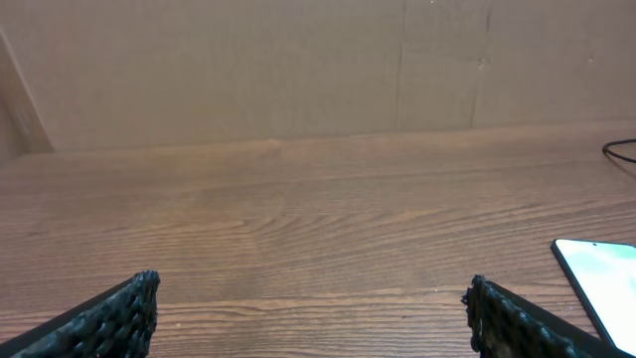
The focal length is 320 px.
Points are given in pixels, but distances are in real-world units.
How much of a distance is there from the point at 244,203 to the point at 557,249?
361 mm

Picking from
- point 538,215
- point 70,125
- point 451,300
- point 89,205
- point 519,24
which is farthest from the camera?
point 70,125

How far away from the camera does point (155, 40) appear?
20.22 inches

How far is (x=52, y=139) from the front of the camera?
588 millimetres

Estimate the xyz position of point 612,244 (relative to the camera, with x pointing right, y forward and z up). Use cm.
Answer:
(29.7, 32.2, -6.5)

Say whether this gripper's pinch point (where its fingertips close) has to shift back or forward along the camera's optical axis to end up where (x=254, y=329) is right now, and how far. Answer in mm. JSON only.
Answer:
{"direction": "forward", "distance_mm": 176}

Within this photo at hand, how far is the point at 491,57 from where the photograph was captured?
1.802 feet

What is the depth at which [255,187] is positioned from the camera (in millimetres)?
468

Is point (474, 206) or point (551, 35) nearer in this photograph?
point (474, 206)

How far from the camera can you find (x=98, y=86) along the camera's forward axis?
21.42 inches

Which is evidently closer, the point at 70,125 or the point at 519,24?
the point at 519,24

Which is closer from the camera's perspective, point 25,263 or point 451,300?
point 451,300

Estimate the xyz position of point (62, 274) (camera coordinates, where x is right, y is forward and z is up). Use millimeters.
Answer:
(-271, 337, -100)

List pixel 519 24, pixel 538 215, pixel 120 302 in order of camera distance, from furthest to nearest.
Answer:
pixel 519 24 → pixel 538 215 → pixel 120 302

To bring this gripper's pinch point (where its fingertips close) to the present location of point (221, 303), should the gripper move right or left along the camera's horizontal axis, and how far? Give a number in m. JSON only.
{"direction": "left", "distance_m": 0.089}

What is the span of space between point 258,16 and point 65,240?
0.409 meters

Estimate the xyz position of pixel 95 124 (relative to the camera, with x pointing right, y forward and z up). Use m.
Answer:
(-0.402, 0.578, 0.099)

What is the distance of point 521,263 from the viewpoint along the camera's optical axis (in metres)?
0.319

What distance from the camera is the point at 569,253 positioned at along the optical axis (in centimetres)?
31.4

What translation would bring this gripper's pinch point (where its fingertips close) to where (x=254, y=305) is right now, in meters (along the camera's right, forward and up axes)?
(-0.057, 0.197, -0.080)

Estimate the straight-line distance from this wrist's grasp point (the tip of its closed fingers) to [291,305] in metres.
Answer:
0.212

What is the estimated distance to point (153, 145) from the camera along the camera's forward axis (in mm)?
603

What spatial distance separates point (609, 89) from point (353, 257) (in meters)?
0.606

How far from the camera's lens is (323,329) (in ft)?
0.879

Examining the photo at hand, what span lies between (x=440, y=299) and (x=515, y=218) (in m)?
0.165

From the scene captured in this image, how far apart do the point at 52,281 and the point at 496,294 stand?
41.1 centimetres

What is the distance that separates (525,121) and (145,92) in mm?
695
